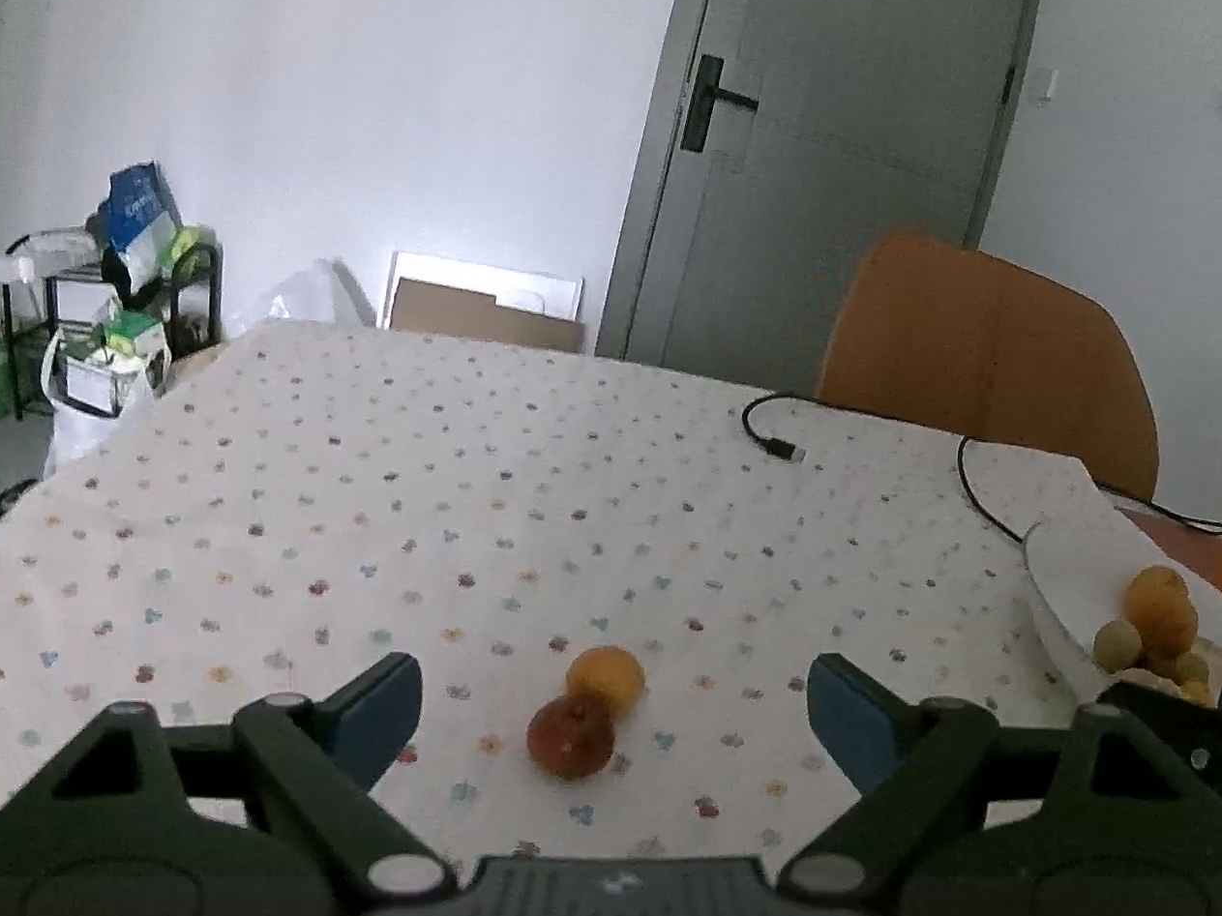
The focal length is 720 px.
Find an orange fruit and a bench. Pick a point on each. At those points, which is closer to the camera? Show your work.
Orange fruit: pixel (605, 675), depth ≈ 21.2 cm
Bench: pixel (433, 506), depth ≈ 30.5 cm
Compare the depths: 21.2 < 30.5
Closer: orange fruit
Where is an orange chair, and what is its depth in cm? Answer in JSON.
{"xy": [995, 332], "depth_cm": 73.3}
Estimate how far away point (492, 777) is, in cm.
19.0
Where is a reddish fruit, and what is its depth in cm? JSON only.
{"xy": [569, 738], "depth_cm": 19.0}
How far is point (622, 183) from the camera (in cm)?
154.1
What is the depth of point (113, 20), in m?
1.192
